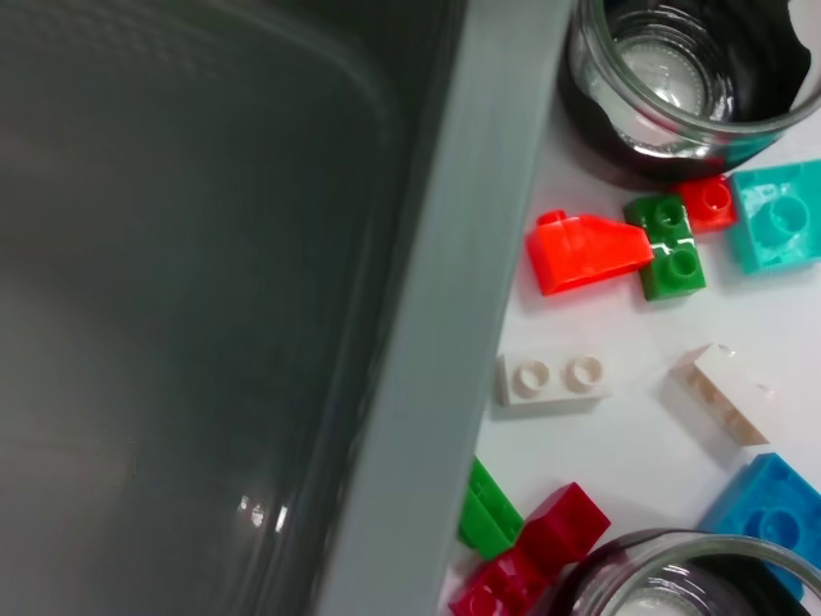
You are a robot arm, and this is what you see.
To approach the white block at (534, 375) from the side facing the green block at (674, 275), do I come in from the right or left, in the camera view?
right
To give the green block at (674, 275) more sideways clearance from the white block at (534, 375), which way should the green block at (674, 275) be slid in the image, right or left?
right
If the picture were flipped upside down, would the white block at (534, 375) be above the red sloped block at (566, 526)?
no
